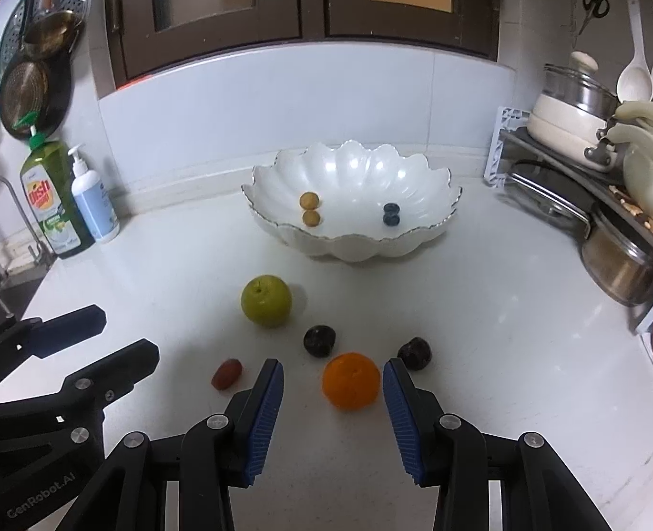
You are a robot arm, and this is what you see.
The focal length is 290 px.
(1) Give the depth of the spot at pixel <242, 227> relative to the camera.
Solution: 42.0 centimeters
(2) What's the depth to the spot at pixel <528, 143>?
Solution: 36.1 centimeters
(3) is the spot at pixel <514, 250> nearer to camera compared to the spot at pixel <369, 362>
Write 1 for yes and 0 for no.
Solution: 0
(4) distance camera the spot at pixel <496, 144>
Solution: 43.4 centimeters
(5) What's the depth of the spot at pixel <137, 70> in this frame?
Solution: 37.8 centimeters
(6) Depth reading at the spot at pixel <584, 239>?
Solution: 38.4 centimeters
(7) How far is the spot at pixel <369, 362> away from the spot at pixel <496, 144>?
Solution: 46.0 centimeters
